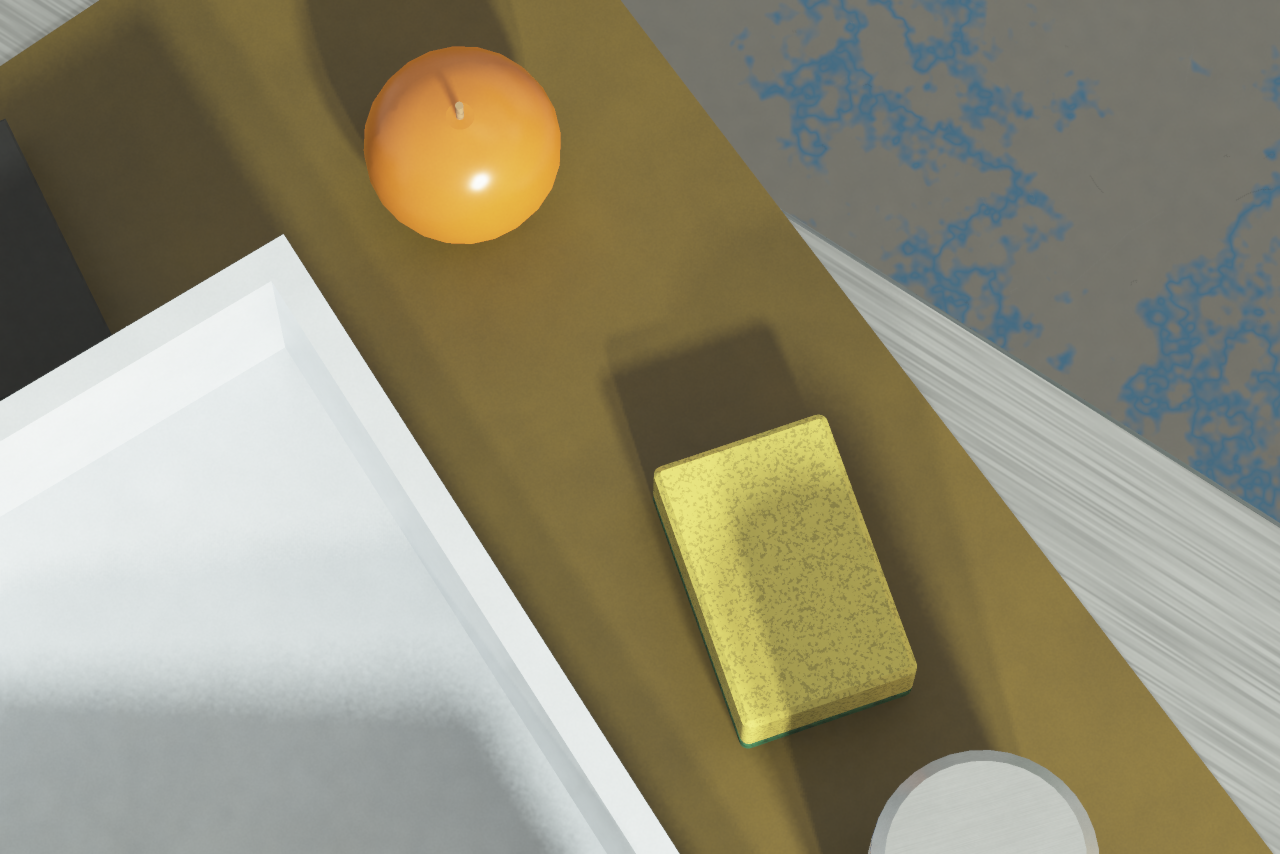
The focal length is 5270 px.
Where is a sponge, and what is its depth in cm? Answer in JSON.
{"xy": [783, 581], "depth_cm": 162.0}
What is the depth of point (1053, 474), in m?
1.666
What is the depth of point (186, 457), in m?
1.660
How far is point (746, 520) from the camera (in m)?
1.626
